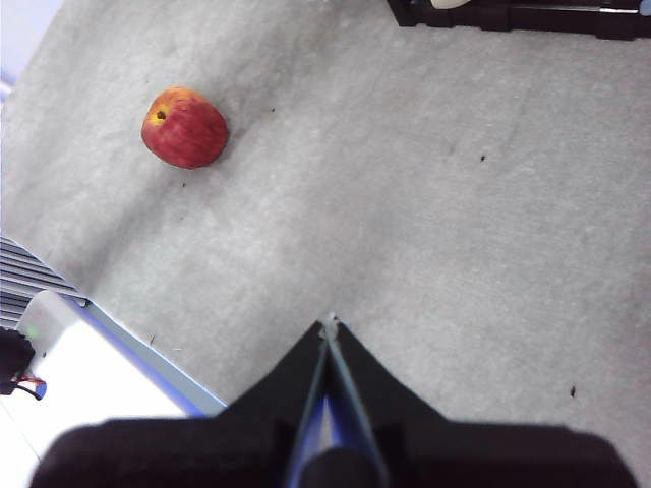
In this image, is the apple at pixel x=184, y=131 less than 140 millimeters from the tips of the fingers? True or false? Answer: false
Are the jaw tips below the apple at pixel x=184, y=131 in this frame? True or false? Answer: true
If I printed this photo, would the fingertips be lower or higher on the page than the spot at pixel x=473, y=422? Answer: higher
